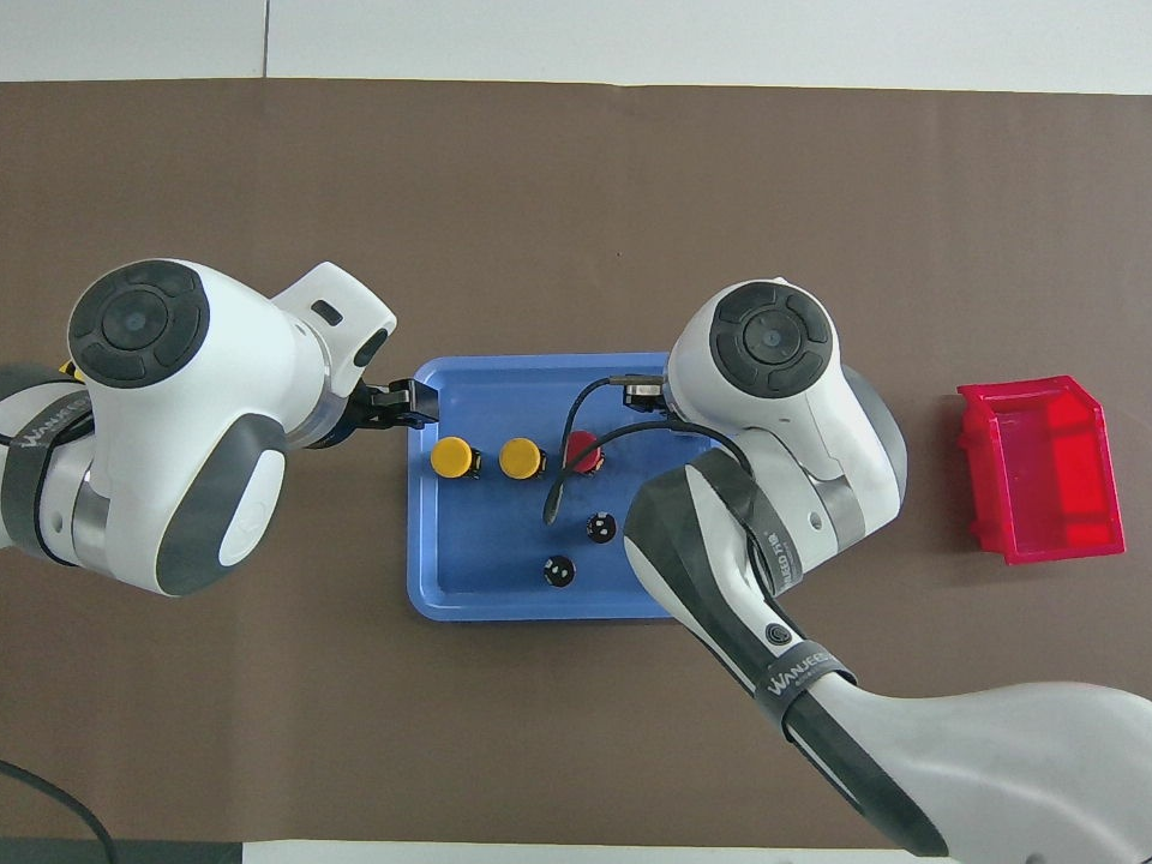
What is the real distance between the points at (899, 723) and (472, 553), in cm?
53.3
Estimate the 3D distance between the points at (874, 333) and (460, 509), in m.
0.473
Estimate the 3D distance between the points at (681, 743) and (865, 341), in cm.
45.6
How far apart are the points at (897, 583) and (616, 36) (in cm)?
66.4
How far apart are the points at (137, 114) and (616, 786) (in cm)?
87.5
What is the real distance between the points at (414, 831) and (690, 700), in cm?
30.2
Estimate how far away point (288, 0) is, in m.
0.914
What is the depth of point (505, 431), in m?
0.853
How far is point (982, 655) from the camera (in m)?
0.833
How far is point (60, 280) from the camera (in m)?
0.879
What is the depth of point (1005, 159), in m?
0.888
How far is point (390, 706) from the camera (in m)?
0.825
